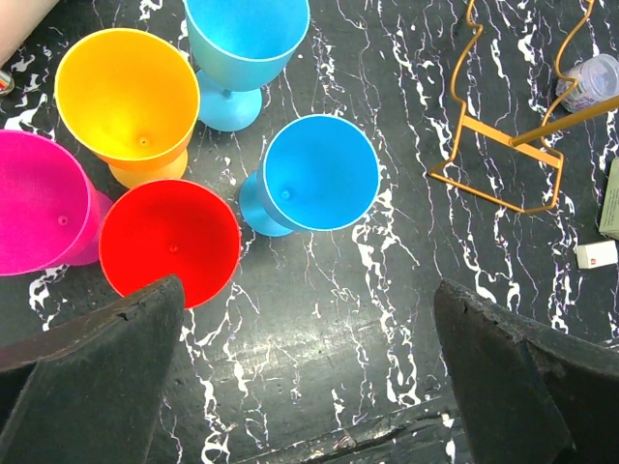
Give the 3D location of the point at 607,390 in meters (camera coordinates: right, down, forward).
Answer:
(0.045, 0.024, 0.061)

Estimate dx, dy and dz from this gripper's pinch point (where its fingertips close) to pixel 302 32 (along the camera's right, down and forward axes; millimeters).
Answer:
(-4, -159, 145)

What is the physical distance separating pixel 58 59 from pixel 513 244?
54.8cm

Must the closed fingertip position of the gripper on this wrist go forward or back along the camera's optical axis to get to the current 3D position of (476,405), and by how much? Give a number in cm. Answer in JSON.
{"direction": "back", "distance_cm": 3.9}

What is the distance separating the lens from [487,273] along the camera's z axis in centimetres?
51.6

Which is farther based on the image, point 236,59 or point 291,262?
point 291,262

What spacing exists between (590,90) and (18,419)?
0.650 metres

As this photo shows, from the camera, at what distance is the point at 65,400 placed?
0.259 feet

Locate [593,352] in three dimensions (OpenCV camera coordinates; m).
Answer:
(0.057, 0.024, 0.082)

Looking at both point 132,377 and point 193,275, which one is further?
point 193,275

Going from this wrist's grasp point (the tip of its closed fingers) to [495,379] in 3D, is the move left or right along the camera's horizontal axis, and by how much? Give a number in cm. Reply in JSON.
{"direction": "right", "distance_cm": 4.5}

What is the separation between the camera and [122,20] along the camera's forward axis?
0.418 metres

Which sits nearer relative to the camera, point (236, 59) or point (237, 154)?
point (236, 59)

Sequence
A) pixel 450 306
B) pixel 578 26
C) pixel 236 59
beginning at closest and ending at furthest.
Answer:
pixel 450 306
pixel 236 59
pixel 578 26

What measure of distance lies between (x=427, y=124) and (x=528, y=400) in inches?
18.35

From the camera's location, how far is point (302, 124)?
293mm

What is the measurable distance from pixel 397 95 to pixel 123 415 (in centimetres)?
47.4

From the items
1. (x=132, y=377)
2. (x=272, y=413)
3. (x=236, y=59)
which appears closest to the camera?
(x=132, y=377)

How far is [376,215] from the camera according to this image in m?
0.480

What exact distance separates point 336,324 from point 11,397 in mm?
406

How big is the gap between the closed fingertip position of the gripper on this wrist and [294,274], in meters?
0.300

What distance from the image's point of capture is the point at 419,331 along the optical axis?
48.4 centimetres

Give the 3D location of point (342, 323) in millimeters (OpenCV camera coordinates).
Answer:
(37, 100, 459)

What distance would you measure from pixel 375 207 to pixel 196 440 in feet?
1.009

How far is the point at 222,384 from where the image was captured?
41.9 cm

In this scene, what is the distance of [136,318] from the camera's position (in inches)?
4.31

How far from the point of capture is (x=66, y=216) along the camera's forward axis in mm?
343
